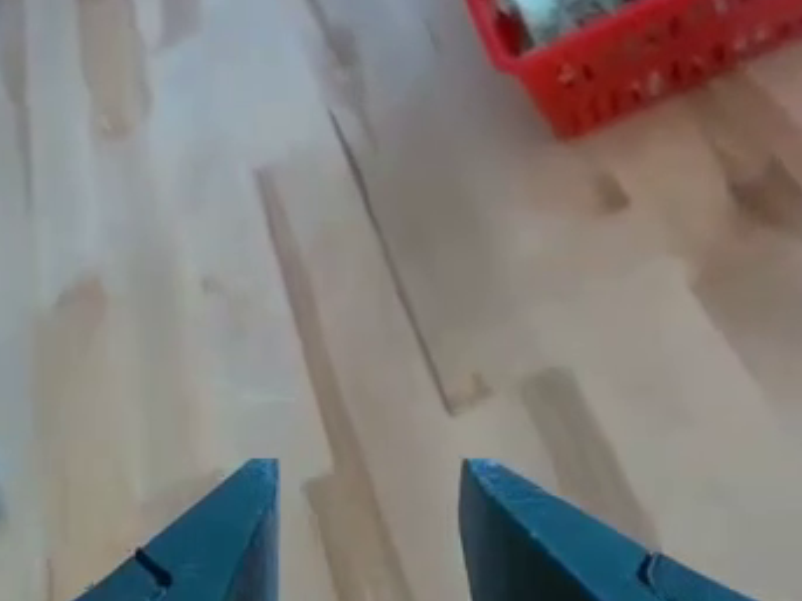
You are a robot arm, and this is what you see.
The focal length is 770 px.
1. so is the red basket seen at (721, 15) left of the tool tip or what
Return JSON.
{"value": false}
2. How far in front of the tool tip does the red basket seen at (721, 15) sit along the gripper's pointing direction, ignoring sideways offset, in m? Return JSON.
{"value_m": 0.165}
